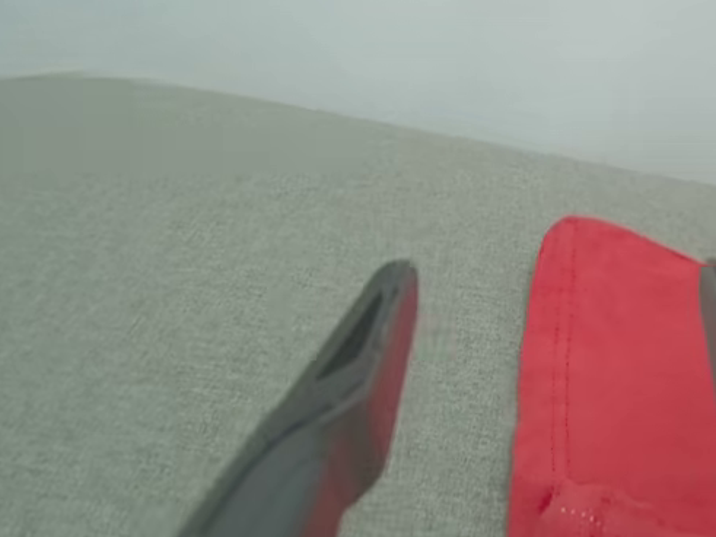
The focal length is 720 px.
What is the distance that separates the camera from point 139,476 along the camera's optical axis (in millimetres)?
227

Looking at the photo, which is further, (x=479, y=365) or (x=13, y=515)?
(x=479, y=365)

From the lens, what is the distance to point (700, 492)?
0.671ft

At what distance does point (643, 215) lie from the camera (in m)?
0.357

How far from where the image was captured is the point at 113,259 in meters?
0.314

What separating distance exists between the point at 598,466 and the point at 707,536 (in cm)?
4.0

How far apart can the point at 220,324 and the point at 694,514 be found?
0.178 meters

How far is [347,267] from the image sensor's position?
1.005 ft

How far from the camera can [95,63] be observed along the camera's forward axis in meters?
0.662

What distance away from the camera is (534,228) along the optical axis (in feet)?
1.108

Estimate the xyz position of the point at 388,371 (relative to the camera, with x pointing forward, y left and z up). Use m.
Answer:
(0.093, -0.004, -0.013)

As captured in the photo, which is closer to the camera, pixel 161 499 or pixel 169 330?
pixel 161 499

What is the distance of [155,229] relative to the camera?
33.2 cm

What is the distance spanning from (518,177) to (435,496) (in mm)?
222

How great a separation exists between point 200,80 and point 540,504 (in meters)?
0.532

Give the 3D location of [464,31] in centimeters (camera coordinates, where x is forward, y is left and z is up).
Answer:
(56.6, -8.5, 19.2)

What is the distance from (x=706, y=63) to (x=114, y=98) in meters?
0.427

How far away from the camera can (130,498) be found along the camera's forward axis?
0.726ft

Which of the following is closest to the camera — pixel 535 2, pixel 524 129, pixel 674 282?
pixel 674 282

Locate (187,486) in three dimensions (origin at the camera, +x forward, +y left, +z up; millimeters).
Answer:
(223, 47, -63)

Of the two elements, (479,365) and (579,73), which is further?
(579,73)

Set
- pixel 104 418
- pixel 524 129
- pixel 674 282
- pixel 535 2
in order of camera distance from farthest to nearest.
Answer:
pixel 524 129 → pixel 535 2 → pixel 674 282 → pixel 104 418

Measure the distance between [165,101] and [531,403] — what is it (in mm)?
319
